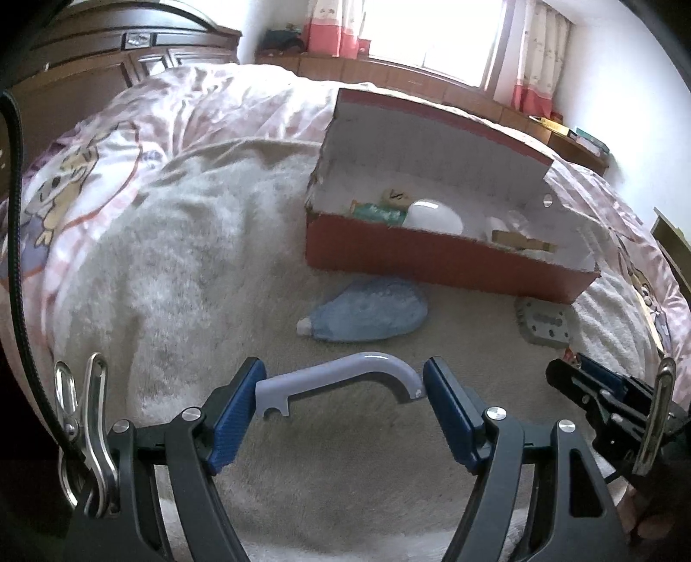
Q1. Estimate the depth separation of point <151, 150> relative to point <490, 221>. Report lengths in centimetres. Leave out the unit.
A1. 7

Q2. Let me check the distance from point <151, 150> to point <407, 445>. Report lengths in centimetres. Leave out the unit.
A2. 50

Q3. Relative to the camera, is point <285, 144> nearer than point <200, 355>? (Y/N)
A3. N

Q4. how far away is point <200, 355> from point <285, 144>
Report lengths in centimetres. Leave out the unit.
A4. 26

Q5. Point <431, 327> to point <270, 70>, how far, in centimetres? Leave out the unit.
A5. 115

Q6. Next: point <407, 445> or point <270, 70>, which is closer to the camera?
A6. point <407, 445>

